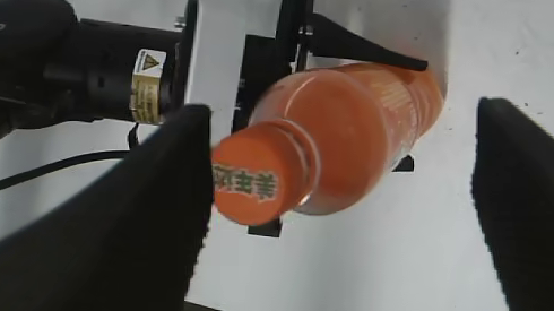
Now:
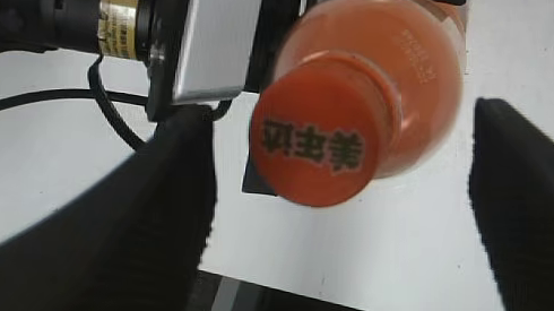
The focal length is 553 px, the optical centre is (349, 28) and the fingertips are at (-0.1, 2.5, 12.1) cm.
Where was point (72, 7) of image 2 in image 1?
[111, 86]
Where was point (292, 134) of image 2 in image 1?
[232, 175]
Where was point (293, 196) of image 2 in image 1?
[232, 215]
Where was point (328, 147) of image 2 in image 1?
[254, 183]
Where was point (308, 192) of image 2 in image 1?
[244, 215]
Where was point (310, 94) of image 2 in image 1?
[242, 146]
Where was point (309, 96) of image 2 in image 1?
[241, 147]
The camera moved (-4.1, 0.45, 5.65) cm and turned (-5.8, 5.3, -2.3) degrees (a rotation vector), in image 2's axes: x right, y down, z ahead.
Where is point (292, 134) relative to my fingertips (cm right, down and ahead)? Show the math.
Match in image 1: (232, 175)
Lens distortion: small
Without the rotation = (232, 175) rotated by (5.8, -5.3, 2.3) degrees = (176, 113)
Shift in x = 176 − 292 = -116 px
Pixels from centre = 176 − 349 = -173 px
Depth = (focal length × move right − pixels from centre × move ahead) / shift = (553 × (-4.1) − (-173) × 5.65) / (-116) = (-2267.3 − (-977.45)) / (-116) = -1289.85 / (-116) = 11.1 cm
Right of the camera = (x − centre x) × depth / focal length = (292 − 349) × 11.1 / 553 = -1.1 cm
Down from the camera = (y − centre y) × depth / focal length = (134 − 28) × 11.1 / 553 = 2.1 cm
From the fingertips = (right, down, depth) − fingertips = (-1.1, 2.1, 11.1) − (-0.1, 2.5, 12.1) = (-1.0, -0.4, -1.0) cm
Would the fingertips close on that exact spot? yes
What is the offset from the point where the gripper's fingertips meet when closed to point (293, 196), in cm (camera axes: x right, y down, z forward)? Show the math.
Match in image 1: (232, 215)
Lens distortion: small
Without the rotation = (232, 215) rotated by (5.8, -5.3, 2.3) degrees = (175, 152)
Shift in x = 175 − 293 = -118 px
Pixels from centre = 175 − 349 = -174 px
Depth = (focal length × move right − pixels from centre × move ahead) / shift = (553 × (-4.1) − (-174) × 5.65) / (-118) = (-2267.3 − (-983.1)) / (-118) = -1284.2 / (-118) = 10.9 cm
Right of the camera = (x − centre x) × depth / focal length = (293 − 349) × 10.9 / 553 = -1.1 cm
Down from the camera = (y − centre y) × depth / focal length = (196 − 28) × 10.9 / 553 = 3.3 cm
From the fingertips = (right, down, depth) − fingertips = (-1.1, 3.3, 10.9) − (-0.1, 2.5, 12.1) = (-1.0, 0.8, -1.2) cm
Would the fingertips close on that exact spot? yes
